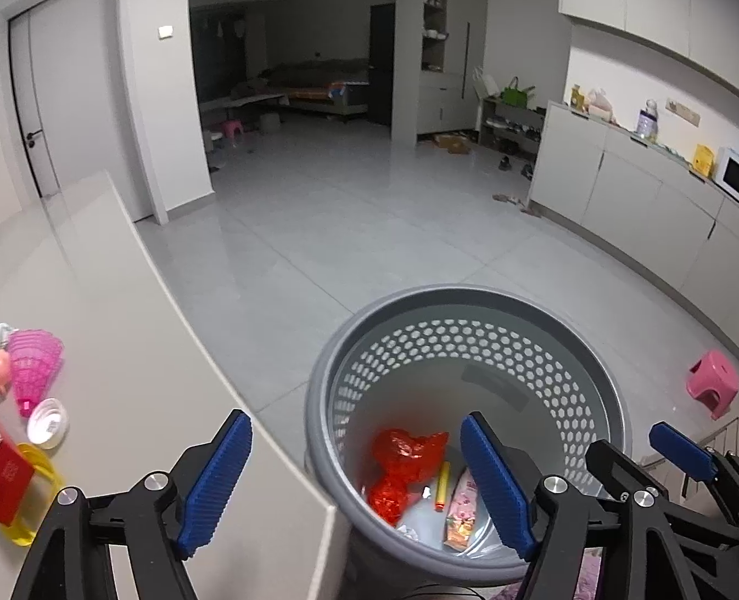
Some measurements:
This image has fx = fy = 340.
Looking through the camera, the pink wrapper at pixel 460,514 is about 36.6cm away.
The distance separating the red plastic bag at pixel 401,465 and the table at pixel 98,311 is roughly 37.9cm.
The red plastic bag at pixel 401,465 is more remote from the camera than the table at pixel 98,311 by 11.5cm.
Between the grey perforated basket at pixel 465,299 and the yellow tube at pixel 443,485, the one lying at greater depth is the yellow tube.
The depth at the spot at pixel 280,86 is 521.0cm.
When the spot at pixel 249,323 and the spot at pixel 181,181 are compared by camera distance, the farther is the spot at pixel 181,181.
The estimated depth of the spot at pixel 571,165 from the camera is 179.3cm.
